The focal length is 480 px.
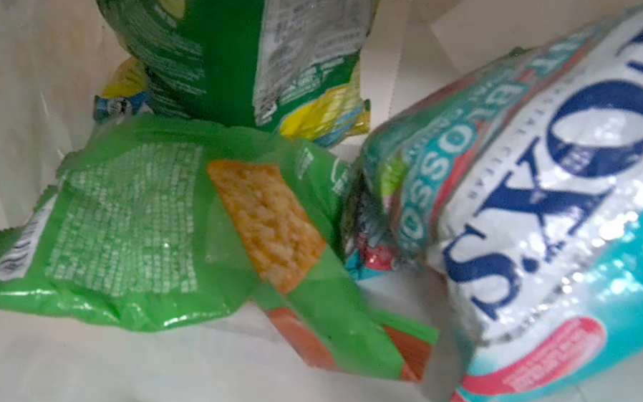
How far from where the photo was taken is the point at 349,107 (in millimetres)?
217

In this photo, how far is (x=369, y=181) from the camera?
0.537 feet

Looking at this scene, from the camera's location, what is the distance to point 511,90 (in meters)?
0.138

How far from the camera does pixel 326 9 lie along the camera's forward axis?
0.589 feet

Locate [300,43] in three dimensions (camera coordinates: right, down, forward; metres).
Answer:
(-0.009, -0.053, 0.179)

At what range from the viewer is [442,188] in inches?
5.43

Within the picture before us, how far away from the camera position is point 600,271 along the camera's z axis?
0.401 feet

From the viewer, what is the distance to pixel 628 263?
0.398 ft

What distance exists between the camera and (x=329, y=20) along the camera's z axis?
0.603 ft

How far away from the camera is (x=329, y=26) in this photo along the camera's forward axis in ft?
0.612
